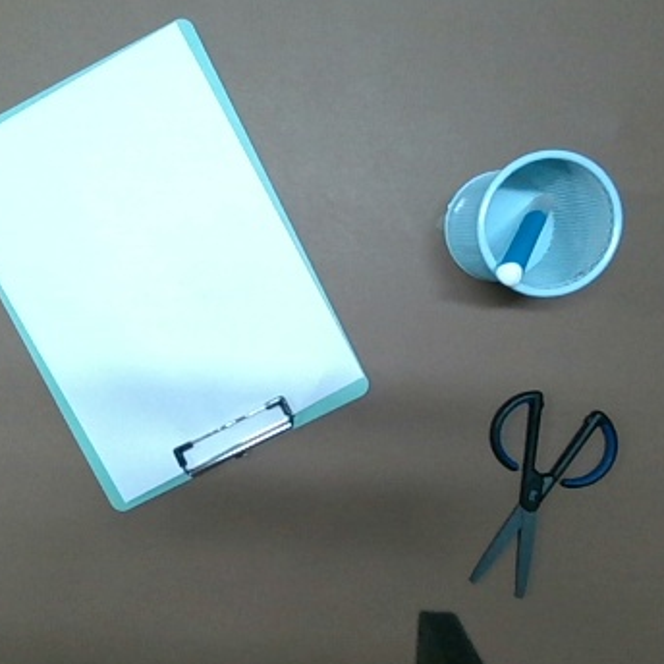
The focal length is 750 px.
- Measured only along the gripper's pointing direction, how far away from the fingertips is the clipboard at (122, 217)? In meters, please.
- 0.413 meters
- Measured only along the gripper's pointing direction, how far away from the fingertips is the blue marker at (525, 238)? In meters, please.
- 0.328 meters
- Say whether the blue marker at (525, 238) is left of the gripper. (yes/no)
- no
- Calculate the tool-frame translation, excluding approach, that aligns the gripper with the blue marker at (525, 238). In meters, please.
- right by 0.189 meters, up by 0.098 meters
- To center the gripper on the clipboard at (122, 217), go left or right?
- left
